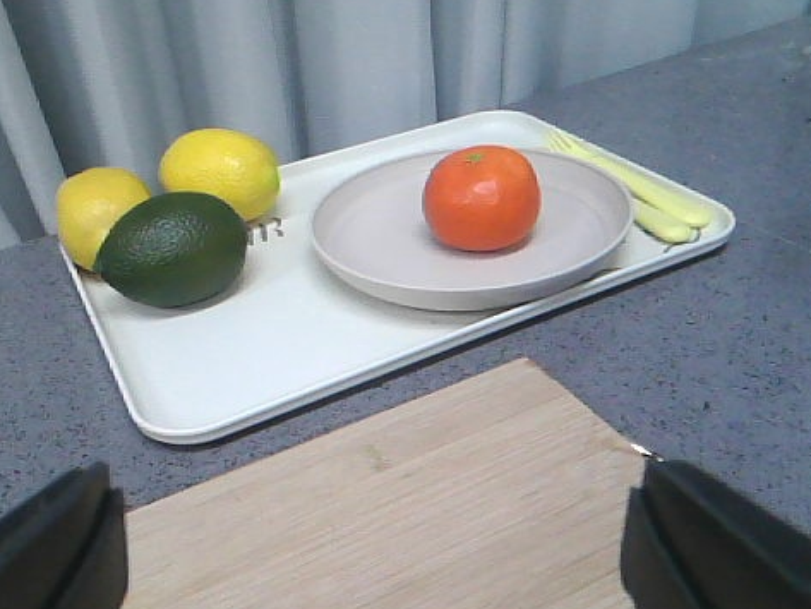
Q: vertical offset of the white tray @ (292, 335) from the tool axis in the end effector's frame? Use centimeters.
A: Down 10.0 cm.
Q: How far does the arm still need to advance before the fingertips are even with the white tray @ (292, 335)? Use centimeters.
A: Approximately 34.7 cm.
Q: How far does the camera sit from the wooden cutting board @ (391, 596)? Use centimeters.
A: Approximately 30.8 cm.
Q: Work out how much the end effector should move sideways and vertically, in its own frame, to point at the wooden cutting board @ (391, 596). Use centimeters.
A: Right 1.0 cm; down 12.8 cm.
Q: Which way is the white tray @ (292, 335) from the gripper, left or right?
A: Left.
